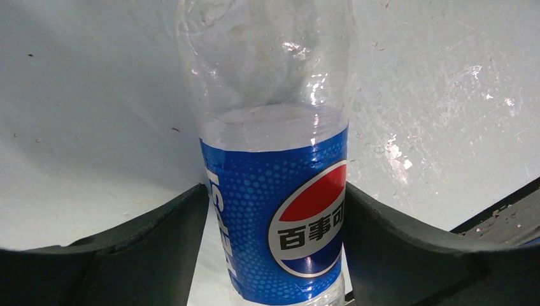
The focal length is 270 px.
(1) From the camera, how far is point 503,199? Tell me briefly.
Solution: From the lens, point 503,199 is about 20.3 cm away.
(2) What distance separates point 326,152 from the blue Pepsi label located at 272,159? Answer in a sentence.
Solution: The blue Pepsi label located at 272,159 lies at a distance from point 326,152 of about 2.1 cm.
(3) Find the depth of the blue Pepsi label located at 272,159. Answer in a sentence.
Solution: Measured from the camera, the blue Pepsi label located at 272,159 is 9.5 cm away.
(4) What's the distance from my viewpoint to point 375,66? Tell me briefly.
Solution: Looking through the camera, point 375,66 is about 13.6 cm away.
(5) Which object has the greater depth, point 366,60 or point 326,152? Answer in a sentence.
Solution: In terms of distance to the camera, between point 366,60 and point 326,152 the larger belongs to point 366,60.
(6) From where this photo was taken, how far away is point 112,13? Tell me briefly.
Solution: Measured from the camera, point 112,13 is 10.7 cm away.
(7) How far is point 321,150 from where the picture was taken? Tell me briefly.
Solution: The camera is separated from point 321,150 by 9.9 cm.
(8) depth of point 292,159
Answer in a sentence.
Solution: Relative to the camera, point 292,159 sits at a depth of 9.6 cm.
